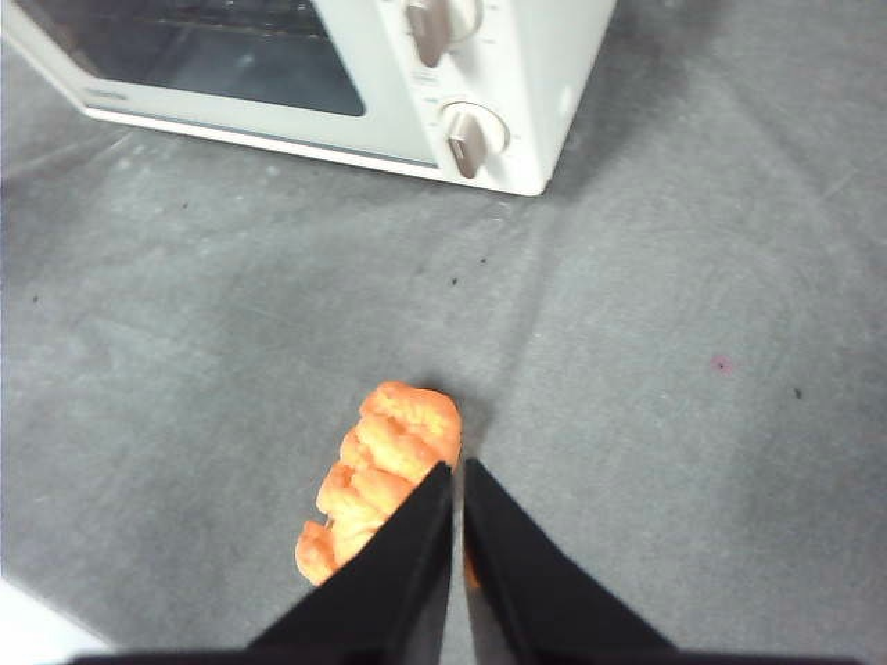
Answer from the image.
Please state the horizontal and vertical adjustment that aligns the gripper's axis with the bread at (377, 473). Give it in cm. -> It's 3.8 cm to the left and 10.1 cm down in the gripper's frame.
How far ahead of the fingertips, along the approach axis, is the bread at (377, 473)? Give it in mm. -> Close to 152 mm.
